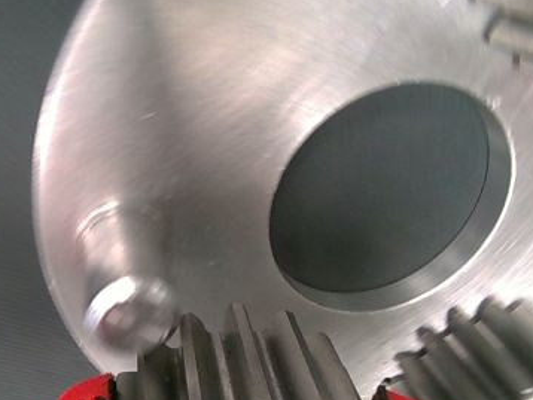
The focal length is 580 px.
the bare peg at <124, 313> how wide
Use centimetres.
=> 1.4
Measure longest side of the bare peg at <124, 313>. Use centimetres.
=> 2.7
